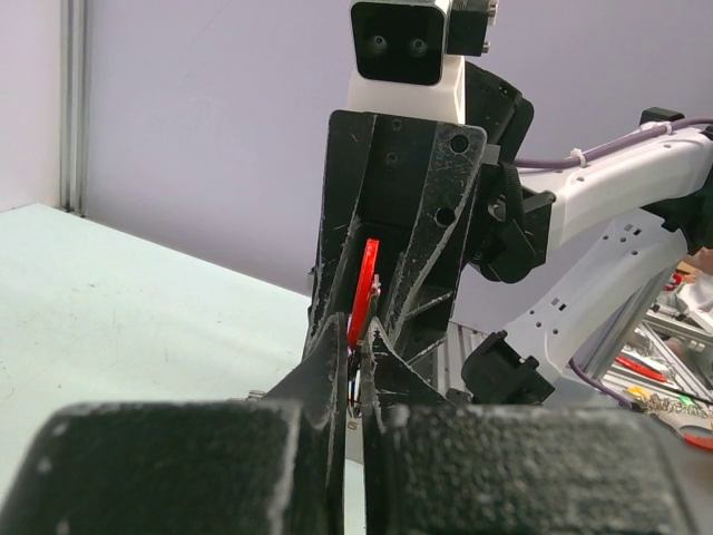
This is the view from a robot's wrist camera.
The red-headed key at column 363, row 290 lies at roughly 0.132 m from the camera.
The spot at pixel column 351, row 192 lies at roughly 0.192 m from the camera.
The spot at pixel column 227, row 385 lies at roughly 0.514 m from the camera.
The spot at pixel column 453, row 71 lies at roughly 0.204 m from the camera.
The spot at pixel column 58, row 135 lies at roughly 0.776 m from the camera.
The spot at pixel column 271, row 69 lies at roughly 0.707 m from the camera.
